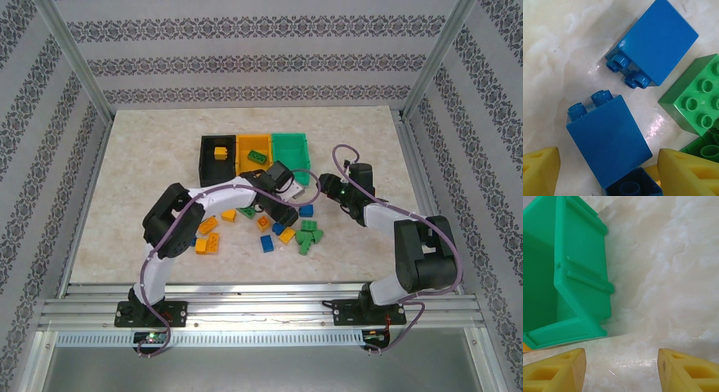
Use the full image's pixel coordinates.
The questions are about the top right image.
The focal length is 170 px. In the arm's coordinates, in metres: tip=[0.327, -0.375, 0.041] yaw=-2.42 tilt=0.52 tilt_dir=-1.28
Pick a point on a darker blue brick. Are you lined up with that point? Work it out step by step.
Darker blue brick: pixel (633, 188)
Spot straight below the gripper: (609, 156)
Gap right in the picture ~ 0.019 m
Gap up in the picture ~ -0.024 m
Picture right, in the arm's axes = (cos(yaw), sin(yaw)) = (cos(-2.42), sin(-2.42)) = (-0.751, -0.661)
Picture up, in the arm's axes = (-sin(yaw), cos(yaw)) = (0.661, -0.751)
Move = gap right * picture right + gap up * picture up = 0.019 * (-0.751, -0.661) + (-0.024) * (0.661, -0.751) = (-0.030, 0.005) m
Goal = tip + move = (0.327, -0.375) + (-0.030, 0.005) = (0.297, -0.370) m
Length of the move = sqrt((-0.030)**2 + 0.005**2) = 0.030 m
Lined up (within 0.02 m)? 0.030 >= 0.02, so no
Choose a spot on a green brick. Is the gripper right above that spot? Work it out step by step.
Green brick: pixel (704, 94)
Spot straight below the gripper: (609, 156)
Gap right in the picture ~ 0.065 m
Gap up in the picture ~ 0.036 m
Picture right, in the arm's axes = (cos(yaw), sin(yaw)) = (cos(-2.42), sin(-2.42)) = (-0.751, -0.661)
Picture up, in the arm's axes = (-sin(yaw), cos(yaw)) = (0.661, -0.751)
Move = gap right * picture right + gap up * picture up = 0.065 * (-0.751, -0.661) + 0.036 * (0.661, -0.751) = (-0.025, -0.070) m
Goal = tip + move = (0.327, -0.375) + (-0.025, -0.070) = (0.302, -0.445) m
Length of the move = sqrt((-0.025)**2 + (-0.070)**2) = 0.074 m
Lined up (within 0.02 m)? 0.074 >= 0.02, so no
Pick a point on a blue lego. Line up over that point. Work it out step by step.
Blue lego: pixel (603, 134)
Spot straight below the gripper: (609, 156)
Gap right in the picture ~ -0.004 m
Gap up in the picture ~ 0.015 m
Picture right, in the arm's axes = (cos(yaw), sin(yaw)) = (cos(-2.42), sin(-2.42)) = (-0.751, -0.661)
Picture up, in the arm's axes = (-sin(yaw), cos(yaw)) = (0.661, -0.751)
Move = gap right * picture right + gap up * picture up = -0.004 * (-0.751, -0.661) + 0.015 * (0.661, -0.751) = (0.013, -0.009) m
Goal = tip + move = (0.327, -0.375) + (0.013, -0.009) = (0.340, -0.384) m
Length of the move = sqrt(0.013**2 + (-0.009)**2) = 0.016 m
Lined up before moving (within 0.02 m)? 0.016 < 0.02, so yes
